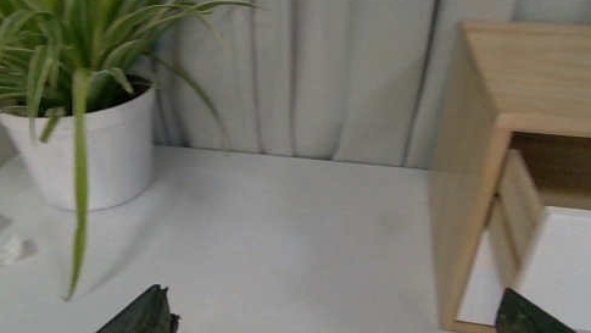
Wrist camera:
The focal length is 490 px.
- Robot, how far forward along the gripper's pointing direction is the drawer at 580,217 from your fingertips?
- ~0.133 meters
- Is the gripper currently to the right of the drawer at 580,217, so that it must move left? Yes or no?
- no
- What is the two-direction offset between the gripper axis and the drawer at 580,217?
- 0.143 meters to the right, then 0.055 meters down
